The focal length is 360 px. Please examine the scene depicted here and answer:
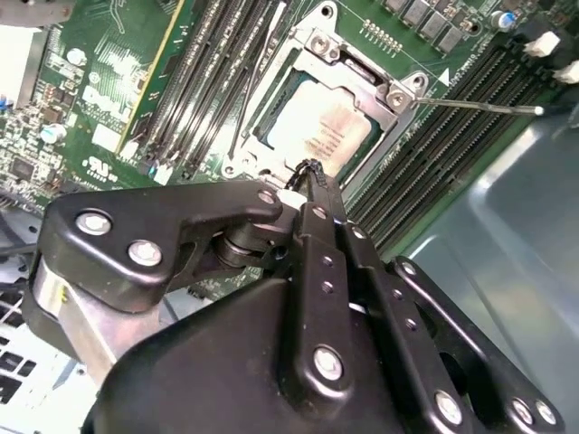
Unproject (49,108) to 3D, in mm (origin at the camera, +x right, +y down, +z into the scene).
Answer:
(-126, -56, 186)

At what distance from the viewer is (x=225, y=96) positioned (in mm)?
182

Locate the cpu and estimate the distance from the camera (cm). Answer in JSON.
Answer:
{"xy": [321, 127], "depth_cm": 18.4}

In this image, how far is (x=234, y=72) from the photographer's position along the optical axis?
17.7 cm

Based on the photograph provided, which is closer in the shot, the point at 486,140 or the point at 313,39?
the point at 313,39

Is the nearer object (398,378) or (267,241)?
(398,378)

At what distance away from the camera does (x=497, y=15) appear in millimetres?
160

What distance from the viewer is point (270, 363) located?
6.9 cm

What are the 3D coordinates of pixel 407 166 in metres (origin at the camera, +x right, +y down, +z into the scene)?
(0.066, -0.026, 0.199)

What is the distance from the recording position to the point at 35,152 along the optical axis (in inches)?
8.00

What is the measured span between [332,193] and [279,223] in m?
0.04

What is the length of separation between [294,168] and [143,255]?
13.2 cm

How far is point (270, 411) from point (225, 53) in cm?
16.0

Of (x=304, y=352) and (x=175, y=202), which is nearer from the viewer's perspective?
(x=304, y=352)

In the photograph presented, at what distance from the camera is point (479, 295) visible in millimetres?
165

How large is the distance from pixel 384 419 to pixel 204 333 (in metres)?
0.04

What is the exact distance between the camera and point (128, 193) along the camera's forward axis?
8.6cm

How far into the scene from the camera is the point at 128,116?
19.3cm
